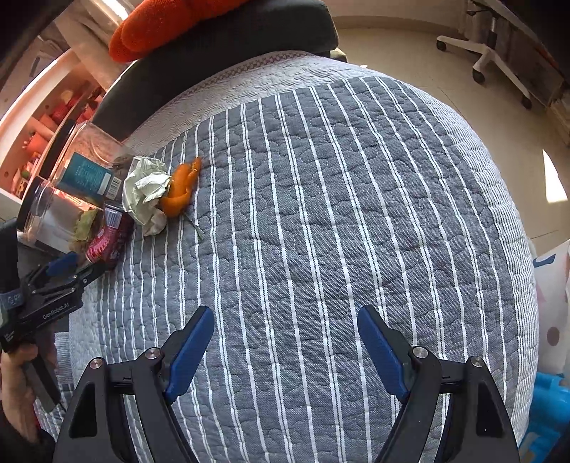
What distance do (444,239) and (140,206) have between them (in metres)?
0.286

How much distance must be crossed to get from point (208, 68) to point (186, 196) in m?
0.276

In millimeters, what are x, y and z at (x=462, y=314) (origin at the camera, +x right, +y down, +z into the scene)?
(133, 49, 121)

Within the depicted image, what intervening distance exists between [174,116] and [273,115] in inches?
7.70

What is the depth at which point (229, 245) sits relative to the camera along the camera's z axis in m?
0.191

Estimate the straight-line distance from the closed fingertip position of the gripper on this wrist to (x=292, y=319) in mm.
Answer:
32

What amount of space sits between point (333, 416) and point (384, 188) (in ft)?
0.607

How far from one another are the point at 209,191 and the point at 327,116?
14.6 centimetres

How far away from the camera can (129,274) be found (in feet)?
0.724

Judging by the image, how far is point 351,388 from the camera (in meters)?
0.132

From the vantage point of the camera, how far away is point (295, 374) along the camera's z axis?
0.146 metres

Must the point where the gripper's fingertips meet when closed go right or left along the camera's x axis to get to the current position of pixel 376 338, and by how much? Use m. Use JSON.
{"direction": "right", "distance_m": 0.040}

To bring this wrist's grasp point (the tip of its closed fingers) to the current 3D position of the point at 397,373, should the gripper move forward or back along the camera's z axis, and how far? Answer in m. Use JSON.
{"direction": "back", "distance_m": 0.065}

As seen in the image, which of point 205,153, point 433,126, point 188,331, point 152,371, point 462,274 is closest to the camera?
point 152,371

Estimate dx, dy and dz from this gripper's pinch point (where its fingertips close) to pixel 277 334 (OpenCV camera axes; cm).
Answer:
(-0.8, 2.7, 2.9)

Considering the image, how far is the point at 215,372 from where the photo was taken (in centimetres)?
16.1

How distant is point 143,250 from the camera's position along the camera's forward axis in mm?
222

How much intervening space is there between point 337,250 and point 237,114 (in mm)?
200

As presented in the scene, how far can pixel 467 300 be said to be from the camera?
0.399 ft

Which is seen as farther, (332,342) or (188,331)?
(332,342)

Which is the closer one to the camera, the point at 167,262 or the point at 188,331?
the point at 188,331

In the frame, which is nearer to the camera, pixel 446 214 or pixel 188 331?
pixel 188 331

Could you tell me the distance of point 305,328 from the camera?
0.153 meters

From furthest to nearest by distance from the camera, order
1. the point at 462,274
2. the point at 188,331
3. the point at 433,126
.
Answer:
the point at 433,126
the point at 462,274
the point at 188,331

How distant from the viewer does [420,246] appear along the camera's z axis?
0.475 ft

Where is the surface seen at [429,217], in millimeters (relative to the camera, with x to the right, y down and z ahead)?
(113, -26, 146)

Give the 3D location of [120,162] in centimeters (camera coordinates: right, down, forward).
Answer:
(-24.8, -13.1, 23.9)
